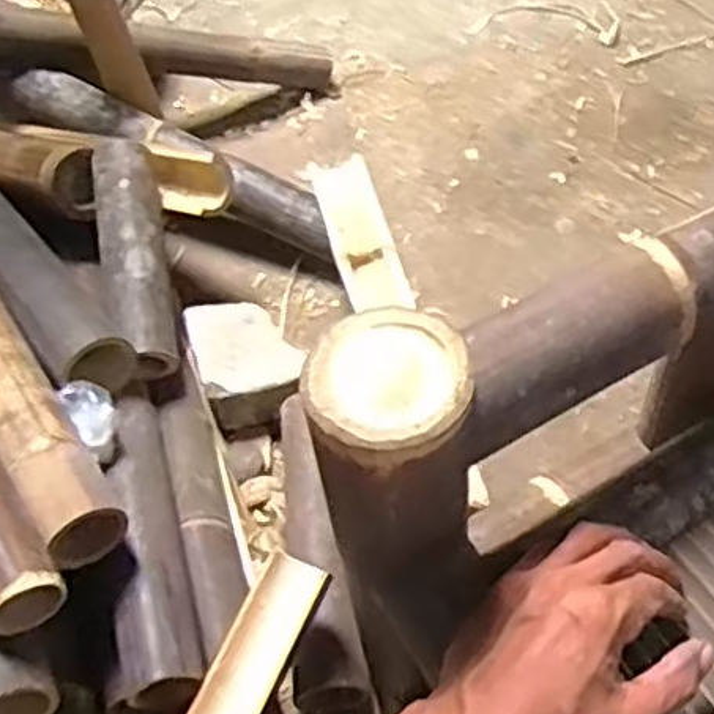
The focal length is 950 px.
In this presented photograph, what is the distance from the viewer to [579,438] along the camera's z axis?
37.76 inches

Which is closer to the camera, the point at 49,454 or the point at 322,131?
the point at 49,454

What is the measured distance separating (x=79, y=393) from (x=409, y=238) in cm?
48.1

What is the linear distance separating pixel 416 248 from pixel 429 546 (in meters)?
0.689

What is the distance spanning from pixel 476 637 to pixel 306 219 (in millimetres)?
711

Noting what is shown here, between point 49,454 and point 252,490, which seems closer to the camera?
point 49,454

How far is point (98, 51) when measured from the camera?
112.0cm

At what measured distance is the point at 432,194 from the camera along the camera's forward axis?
3.966 feet

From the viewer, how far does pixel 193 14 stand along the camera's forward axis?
1.489 m

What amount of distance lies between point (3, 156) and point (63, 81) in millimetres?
154

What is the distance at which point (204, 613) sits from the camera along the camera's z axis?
2.629 ft

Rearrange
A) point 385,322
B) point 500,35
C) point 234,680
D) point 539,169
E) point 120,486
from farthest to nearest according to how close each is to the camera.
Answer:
point 500,35 → point 539,169 → point 120,486 → point 234,680 → point 385,322

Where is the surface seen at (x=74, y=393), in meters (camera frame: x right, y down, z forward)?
(-0.239, 0.031, 0.837)

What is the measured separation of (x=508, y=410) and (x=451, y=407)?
0.058 metres

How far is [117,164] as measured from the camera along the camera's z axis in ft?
3.304

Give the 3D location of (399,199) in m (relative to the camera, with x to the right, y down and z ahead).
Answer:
(0.056, -0.201, 1.204)

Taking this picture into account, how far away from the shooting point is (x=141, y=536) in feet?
2.642

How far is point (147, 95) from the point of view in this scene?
119.3 cm

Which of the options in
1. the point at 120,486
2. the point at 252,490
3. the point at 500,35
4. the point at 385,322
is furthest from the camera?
the point at 500,35

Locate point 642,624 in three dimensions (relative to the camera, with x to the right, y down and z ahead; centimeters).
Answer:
(14.2, 13.4, 46.1)

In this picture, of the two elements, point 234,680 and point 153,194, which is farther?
point 153,194

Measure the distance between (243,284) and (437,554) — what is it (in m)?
0.679

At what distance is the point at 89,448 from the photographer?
83.2 cm
